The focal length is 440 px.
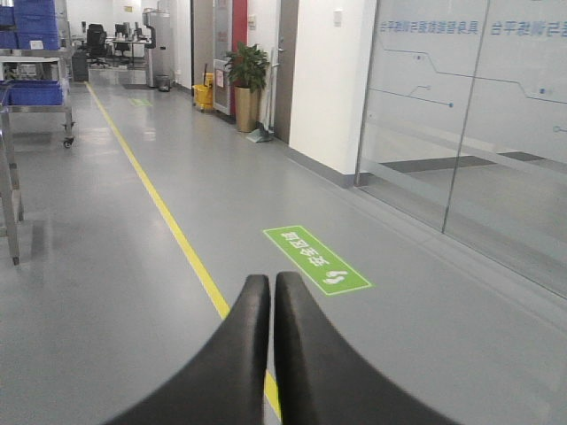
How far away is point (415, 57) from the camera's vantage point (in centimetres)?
284.8

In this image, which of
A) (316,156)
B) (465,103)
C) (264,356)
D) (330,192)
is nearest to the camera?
(264,356)

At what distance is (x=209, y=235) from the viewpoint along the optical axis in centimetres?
249.2

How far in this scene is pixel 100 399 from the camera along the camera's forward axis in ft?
4.44

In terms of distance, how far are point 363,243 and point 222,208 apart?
3.089ft

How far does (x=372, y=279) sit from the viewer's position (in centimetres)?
214.3

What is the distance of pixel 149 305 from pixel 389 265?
4.002 feet

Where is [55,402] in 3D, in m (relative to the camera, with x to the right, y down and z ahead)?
(-0.665, 0.635, 1.332)

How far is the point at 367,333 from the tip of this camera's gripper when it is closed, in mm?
1744

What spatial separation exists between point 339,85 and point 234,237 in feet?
5.33

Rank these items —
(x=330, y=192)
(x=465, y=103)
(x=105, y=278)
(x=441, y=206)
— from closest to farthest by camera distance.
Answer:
(x=105, y=278)
(x=465, y=103)
(x=441, y=206)
(x=330, y=192)

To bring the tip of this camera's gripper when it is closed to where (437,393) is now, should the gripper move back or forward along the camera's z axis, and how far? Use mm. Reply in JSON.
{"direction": "forward", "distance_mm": 1347}

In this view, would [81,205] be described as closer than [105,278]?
No

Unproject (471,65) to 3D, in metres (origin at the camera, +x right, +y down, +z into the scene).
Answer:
(1.103, -0.719, 2.487)

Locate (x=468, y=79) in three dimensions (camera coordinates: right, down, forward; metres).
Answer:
(1.096, -0.647, 2.515)

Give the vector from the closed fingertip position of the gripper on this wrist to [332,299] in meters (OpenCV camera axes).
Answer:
(0.254, 0.446, 1.831)

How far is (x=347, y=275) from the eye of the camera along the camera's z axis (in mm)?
2164

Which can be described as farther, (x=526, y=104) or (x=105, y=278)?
(x=526, y=104)

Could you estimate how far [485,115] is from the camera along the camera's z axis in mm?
2441

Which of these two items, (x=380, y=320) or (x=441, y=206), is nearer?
(x=380, y=320)

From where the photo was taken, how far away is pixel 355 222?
2.82 metres

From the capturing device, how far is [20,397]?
134.3 centimetres

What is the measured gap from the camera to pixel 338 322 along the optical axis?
5.887 ft

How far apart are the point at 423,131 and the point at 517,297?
46.53 inches

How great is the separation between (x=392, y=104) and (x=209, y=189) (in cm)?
143.7

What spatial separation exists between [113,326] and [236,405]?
1.80m

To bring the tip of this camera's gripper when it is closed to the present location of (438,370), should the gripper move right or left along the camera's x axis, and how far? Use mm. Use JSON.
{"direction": "right", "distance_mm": 578}
